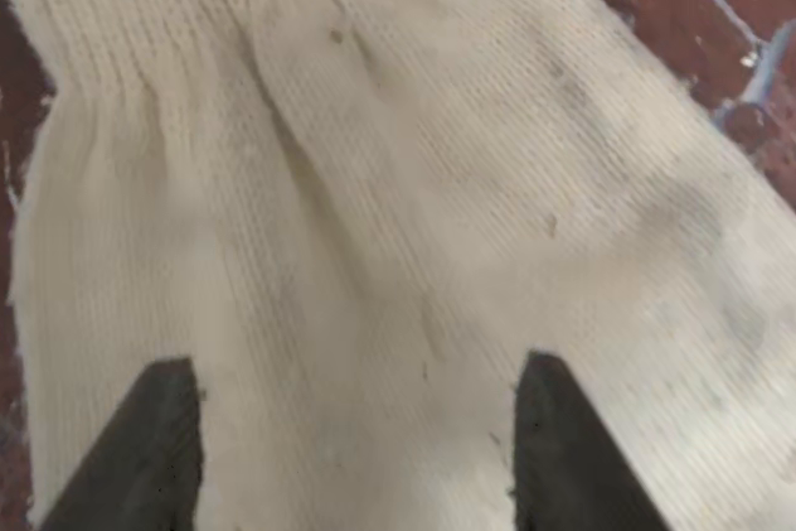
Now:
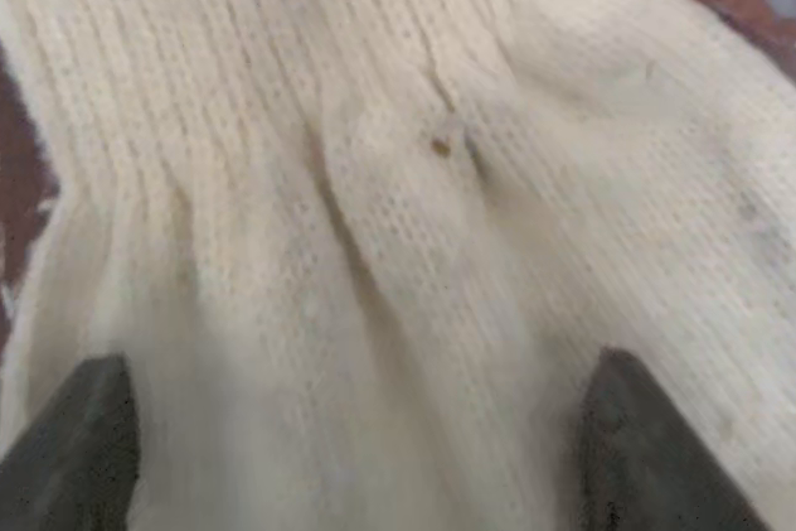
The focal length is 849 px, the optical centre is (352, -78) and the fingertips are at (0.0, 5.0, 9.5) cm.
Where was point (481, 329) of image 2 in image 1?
[369, 160]
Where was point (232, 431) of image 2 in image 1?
[196, 246]
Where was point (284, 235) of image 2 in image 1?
[227, 104]
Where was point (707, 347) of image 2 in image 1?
[533, 171]
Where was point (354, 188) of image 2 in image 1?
[275, 68]
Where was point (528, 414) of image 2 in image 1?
[406, 218]
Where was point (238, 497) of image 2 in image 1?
[202, 295]
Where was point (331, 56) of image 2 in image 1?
out of view
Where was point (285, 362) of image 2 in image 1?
[232, 191]
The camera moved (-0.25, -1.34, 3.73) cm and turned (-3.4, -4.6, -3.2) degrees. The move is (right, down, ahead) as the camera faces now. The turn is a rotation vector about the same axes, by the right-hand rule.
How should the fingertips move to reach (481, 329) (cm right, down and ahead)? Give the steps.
Same point in image 1: (369, 160)
Lens distortion: small
Corrected for the turn = (369, 160) rotated by (3.4, 4.6, 3.2) degrees = (425, 110)
Shift in y = 110 - 329 = -219 px
Pixels from centre = 110 - (-78) = 188 px
Depth = (focal length × move down - pixels from centre × move ahead) / shift = (849 × (-1.34) - 188 × 3.73) / (-219) = (-1137.66 - 701.24) / (-219) = -1838.9 / (-219) = 8.4 cm
Right of the camera ≈ 1.3 cm
Down from the camera ≈ 3.8 cm
From the fingertips = (right, down, depth) - fingertips = (1.3, 3.8, 8.4) - (0.0, 5.0, 9.5) = (1.3, -1.2, -1.1) cm
Between the fingers? maybe
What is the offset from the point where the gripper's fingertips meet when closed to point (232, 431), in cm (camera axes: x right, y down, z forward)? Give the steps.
Same point in image 1: (196, 246)
Lens distortion: small
Corrected for the turn = (196, 246) rotated by (3.4, 4.6, 3.2) degrees = (252, 179)
Shift in y = 179 - 431 = -252 px
Pixels from centre = 179 - (-78) = 257 px
Depth = (focal length × move down - pixels from centre × move ahead) / shift = (849 × (-1.34) - 257 × 3.73) / (-252) = (-1137.66 - 958.61) / (-252) = -2096.27 / (-252) = 8.3 cm
Right of the camera ≈ -1.2 cm
Down from the camera ≈ 4.7 cm
From the fingertips = (right, down, depth) - fingertips = (-1.2, 4.7, 8.3) - (0.0, 5.0, 9.5) = (-1.2, -0.3, -1.2) cm
Between the fingers? yes
